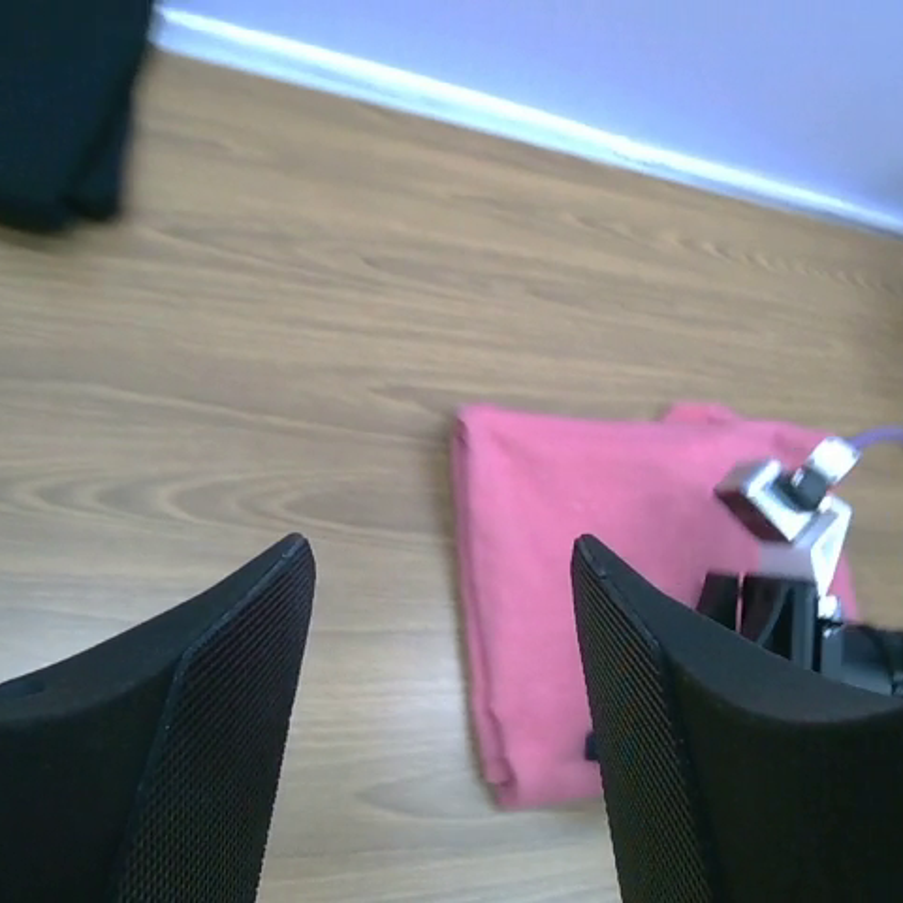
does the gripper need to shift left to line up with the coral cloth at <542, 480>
No
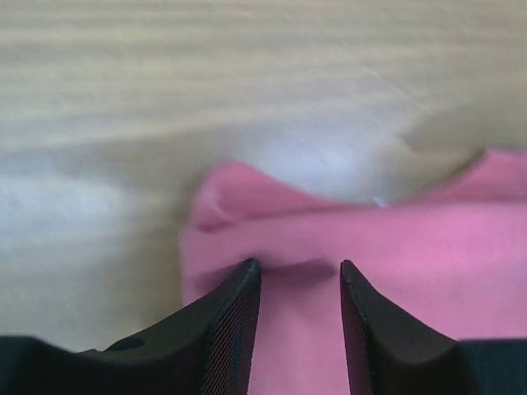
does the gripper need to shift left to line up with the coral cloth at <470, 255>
No
